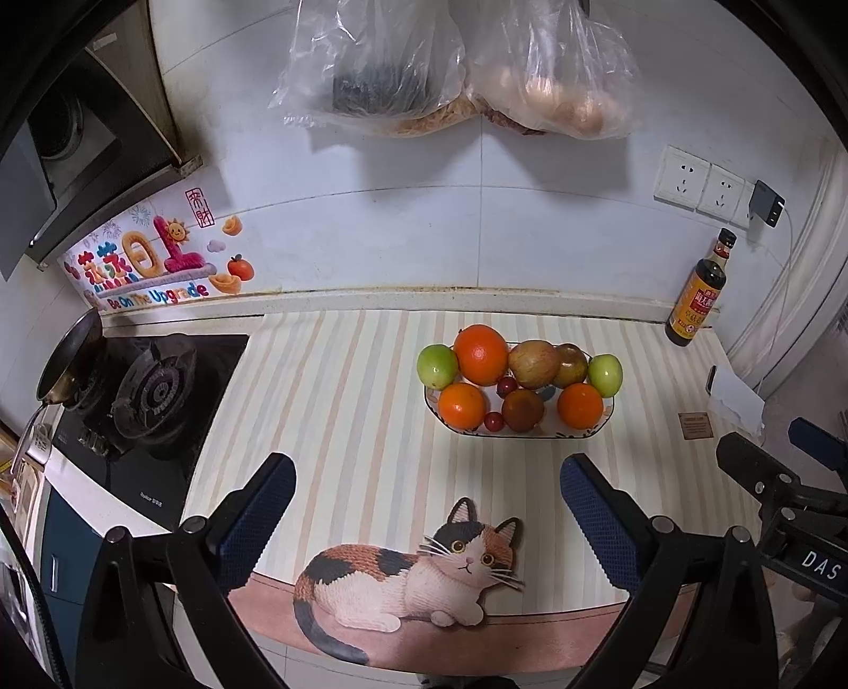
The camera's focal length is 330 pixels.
If you flipped this picture across its horizontal axis, on which side of the sauce bottle located at [681, 321] would the printed cat be: left or right?
left
If each half of the frame held a separate inventory, which half's inventory, right or left, would be missing the sauce bottle located at [681, 321]?
left
In a top-to-bottom list of what's in the photo, would the printed cat be placed after the sauce bottle located at [681, 321]?
yes
